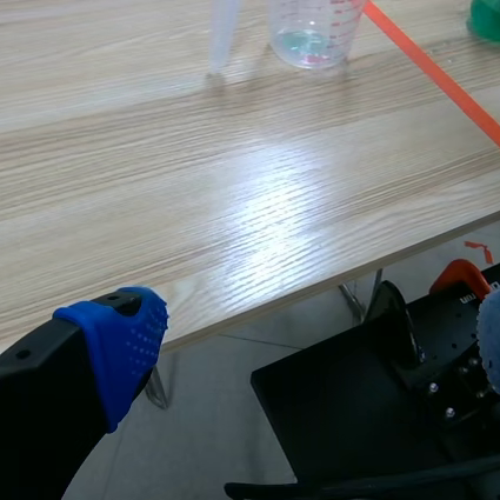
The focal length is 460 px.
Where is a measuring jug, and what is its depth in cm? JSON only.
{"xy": [312, 26], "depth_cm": 37.4}
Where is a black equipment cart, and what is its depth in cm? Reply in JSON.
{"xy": [424, 445], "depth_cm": 47.3}
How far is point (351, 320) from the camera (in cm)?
109.9
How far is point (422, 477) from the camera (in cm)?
42.3
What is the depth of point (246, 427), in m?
0.948
